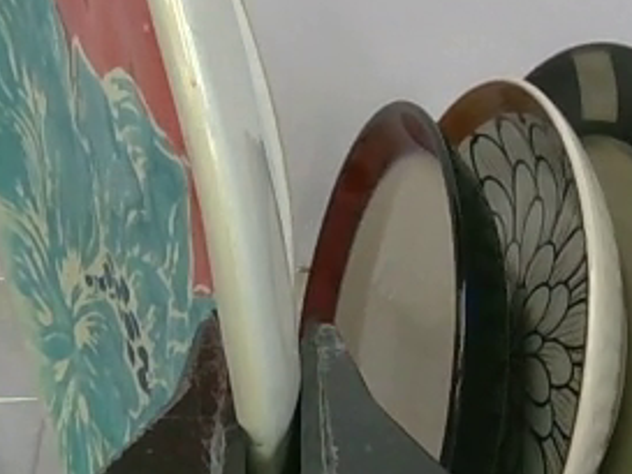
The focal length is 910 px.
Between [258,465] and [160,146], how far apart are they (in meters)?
0.059

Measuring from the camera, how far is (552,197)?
338mm

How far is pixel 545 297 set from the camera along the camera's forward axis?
1.088ft

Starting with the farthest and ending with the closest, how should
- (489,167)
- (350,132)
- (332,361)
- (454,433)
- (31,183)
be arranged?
(350,132) → (489,167) → (454,433) → (31,183) → (332,361)

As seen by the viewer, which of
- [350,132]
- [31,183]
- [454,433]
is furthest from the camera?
[350,132]

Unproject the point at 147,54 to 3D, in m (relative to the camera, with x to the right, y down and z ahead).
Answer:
(-0.025, -0.027, 0.133)

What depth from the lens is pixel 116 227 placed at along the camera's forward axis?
17.0cm

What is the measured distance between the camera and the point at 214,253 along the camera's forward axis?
0.097 meters

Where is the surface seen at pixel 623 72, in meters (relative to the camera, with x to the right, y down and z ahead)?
(0.107, -0.057, 0.315)

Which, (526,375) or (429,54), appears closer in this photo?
(526,375)

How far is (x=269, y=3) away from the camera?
1.379 ft

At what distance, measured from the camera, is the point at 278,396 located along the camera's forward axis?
0.100 meters

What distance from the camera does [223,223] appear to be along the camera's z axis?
9.5 centimetres

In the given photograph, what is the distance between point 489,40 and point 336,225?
120 millimetres

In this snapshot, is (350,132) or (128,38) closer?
(128,38)

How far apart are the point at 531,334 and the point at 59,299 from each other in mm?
187

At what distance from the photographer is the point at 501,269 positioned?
0.938 ft

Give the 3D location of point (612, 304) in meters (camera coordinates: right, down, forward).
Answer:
(0.083, 0.019, 0.256)

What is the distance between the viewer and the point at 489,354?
276mm

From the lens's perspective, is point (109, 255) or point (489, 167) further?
point (489, 167)

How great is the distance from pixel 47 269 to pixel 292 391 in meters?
0.132

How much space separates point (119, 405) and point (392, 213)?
0.198 m
